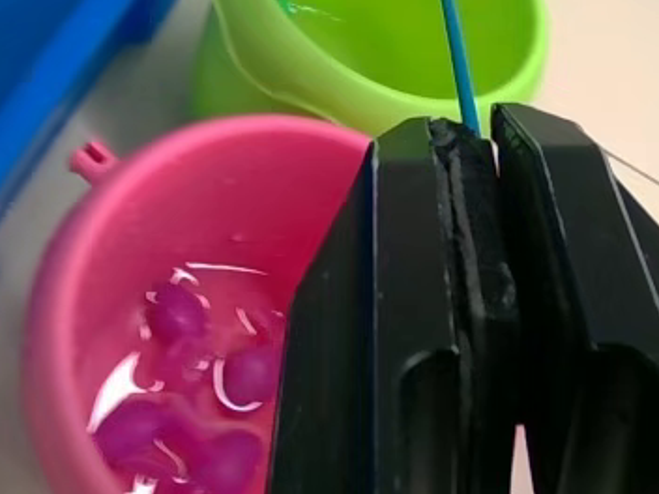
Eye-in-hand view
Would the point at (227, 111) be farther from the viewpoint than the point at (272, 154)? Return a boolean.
true

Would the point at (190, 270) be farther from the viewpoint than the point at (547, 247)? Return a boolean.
true

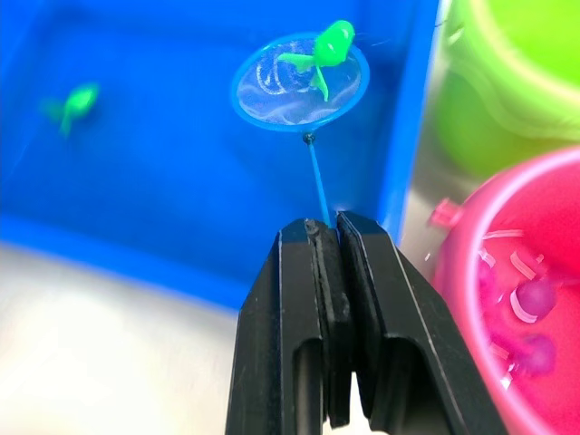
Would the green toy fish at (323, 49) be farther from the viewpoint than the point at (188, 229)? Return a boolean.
false

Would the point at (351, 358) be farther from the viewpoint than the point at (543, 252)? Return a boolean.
false

